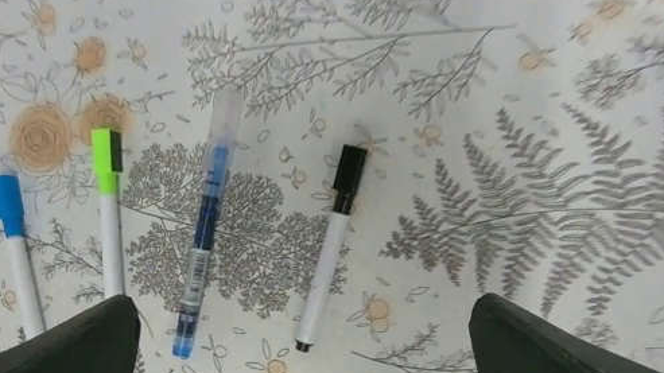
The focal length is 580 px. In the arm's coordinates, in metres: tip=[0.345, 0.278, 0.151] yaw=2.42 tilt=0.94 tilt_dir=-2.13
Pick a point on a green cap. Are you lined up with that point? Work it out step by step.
Green cap: pixel (104, 136)
Where the gripper would land, going straight down: (369, 285)
Offset right in the picture ≈ -0.139 m
Offset up in the picture ≈ 0.079 m
Picture right, in the arm's axes = (cos(yaw), sin(yaw)) = (cos(2.42), sin(2.42)) = (-0.751, 0.661)
Picture up, in the arm's axes = (-sin(yaw), cos(yaw)) = (-0.661, -0.751)
Move = offset right × picture right + offset up × picture up = -0.139 × (-0.751, 0.661) + 0.079 × (-0.661, -0.751) = (0.052, -0.151) m
Target = tip + move = (0.345, 0.278) + (0.052, -0.151) = (0.397, 0.127) m
Distance to move = √(0.052² + (-0.151)²) = 0.160 m
Lined up (within 0.02 m)? 0.160 ≥ 0.02, so no
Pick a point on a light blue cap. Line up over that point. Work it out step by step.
Light blue cap: pixel (4, 193)
Where the gripper would land, going straight down: (369, 285)
Offset right in the picture ≈ -0.202 m
Offset up in the picture ≈ 0.051 m
Picture right, in the arm's axes = (cos(yaw), sin(yaw)) = (cos(2.42), sin(2.42)) = (-0.751, 0.661)
Picture up, in the arm's axes = (-sin(yaw), cos(yaw)) = (-0.661, -0.751)
Move = offset right × picture right + offset up × picture up = -0.202 × (-0.751, 0.661) + 0.051 × (-0.661, -0.751) = (0.118, -0.172) m
Target = tip + move = (0.345, 0.278) + (0.118, -0.172) = (0.463, 0.106) m
Distance to move = √(0.118² + (-0.172)²) = 0.209 m
Lined up before moving (within 0.02 m)? 0.209 ≥ 0.02, so no
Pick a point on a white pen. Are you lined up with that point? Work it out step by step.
White pen: pixel (353, 155)
Where the gripper would land, going straight down: (369, 285)
Offset right in the picture ≈ -0.005 m
Offset up in the picture ≈ 0.063 m
Picture right, in the arm's axes = (cos(yaw), sin(yaw)) = (cos(2.42), sin(2.42)) = (-0.751, 0.661)
Picture up, in the arm's axes = (-sin(yaw), cos(yaw)) = (-0.661, -0.751)
Move = offset right × picture right + offset up × picture up = -0.005 × (-0.751, 0.661) + 0.063 × (-0.661, -0.751) = (-0.038, -0.051) m
Target = tip + move = (0.345, 0.278) + (-0.038, -0.051) = (0.307, 0.227) m
Distance to move = √((-0.038)² + (-0.051)²) = 0.064 m
Lined up (within 0.02 m)? 0.064 ≥ 0.02, so no
